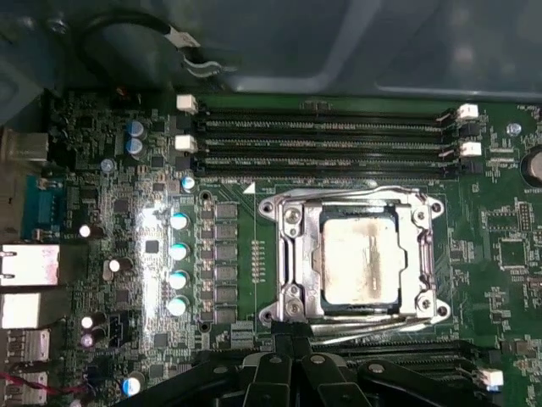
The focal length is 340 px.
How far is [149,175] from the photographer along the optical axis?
17.6cm

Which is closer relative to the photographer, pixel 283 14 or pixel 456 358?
pixel 283 14

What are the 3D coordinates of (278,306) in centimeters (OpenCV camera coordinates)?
(0.4, 5.0, 17.2)

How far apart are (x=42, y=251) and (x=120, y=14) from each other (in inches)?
3.89

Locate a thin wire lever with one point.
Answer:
[356,192]

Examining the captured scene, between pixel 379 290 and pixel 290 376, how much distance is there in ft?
0.301

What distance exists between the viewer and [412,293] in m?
0.175

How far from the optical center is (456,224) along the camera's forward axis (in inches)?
7.42

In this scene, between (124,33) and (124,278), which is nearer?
(124,33)

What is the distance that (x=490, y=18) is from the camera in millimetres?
128

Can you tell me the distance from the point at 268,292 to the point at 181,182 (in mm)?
73

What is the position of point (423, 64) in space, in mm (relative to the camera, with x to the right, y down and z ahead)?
(74, -69, 160)

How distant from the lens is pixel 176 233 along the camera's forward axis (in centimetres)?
17.4

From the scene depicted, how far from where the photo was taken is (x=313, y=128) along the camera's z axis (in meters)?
0.183

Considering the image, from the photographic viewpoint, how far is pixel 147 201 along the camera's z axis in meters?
0.174

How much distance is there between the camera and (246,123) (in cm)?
18.2

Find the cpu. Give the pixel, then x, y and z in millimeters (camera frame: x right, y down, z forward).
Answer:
[360,259], at (47, 26, 173)
